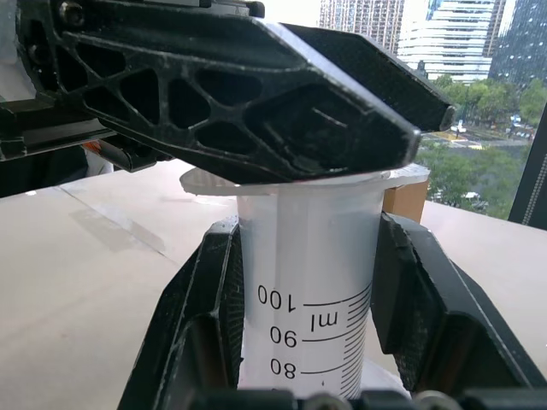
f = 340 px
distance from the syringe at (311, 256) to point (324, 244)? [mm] 4 millimeters
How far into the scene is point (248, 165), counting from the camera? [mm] 68 millimeters
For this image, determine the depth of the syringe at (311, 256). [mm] 77 millimeters
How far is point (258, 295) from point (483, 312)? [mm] 48 millimeters
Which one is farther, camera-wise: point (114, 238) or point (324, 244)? point (114, 238)
